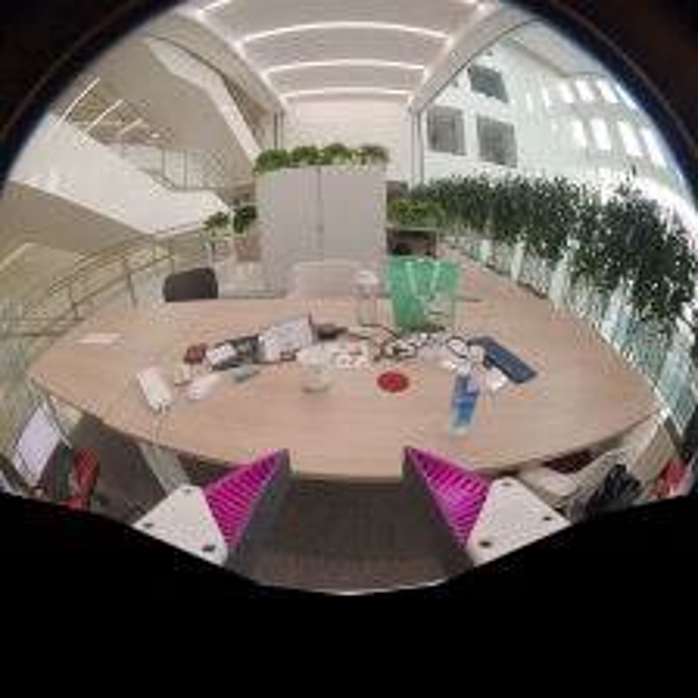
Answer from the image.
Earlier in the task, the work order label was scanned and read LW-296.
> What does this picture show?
A fisheye view from a gripper shows a light wooden table scattered with everyday items in a bright, modern indoor space with plants.
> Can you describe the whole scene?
A light wooden table holds a white mug, bottles, a green bag, cables, a red disc and other small items, with two gripper fingers with magenta inner faces in front of it. Behind it are chairs and a pale cabinet topped with green plants. A row of tall plants runs along the right, and white walls and railings surround the open interior.
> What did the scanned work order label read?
LW-296
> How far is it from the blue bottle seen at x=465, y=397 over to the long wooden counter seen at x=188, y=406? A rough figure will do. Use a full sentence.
The distance separating the blue bottle seen at x=465, y=397 and the long wooden counter seen at x=188, y=406 is roughly 70 cm.
